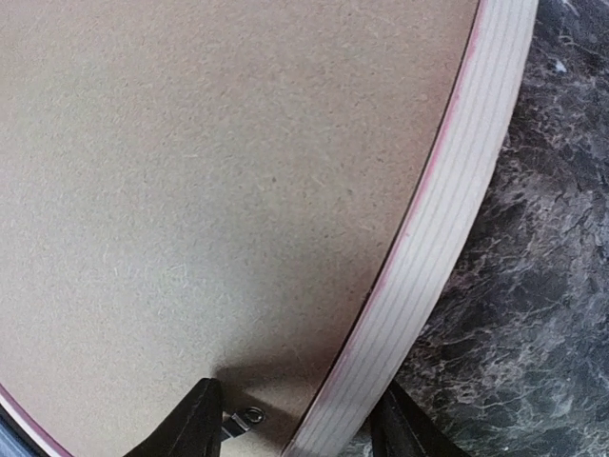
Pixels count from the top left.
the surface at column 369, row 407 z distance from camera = 8.1 cm
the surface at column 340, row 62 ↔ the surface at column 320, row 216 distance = 4.4 cm
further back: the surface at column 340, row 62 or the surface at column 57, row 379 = The surface at column 57, row 379
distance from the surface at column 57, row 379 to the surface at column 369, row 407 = 14.7 cm
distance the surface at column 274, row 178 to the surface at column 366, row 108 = 3.2 cm
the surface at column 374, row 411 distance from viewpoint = 9.0 cm
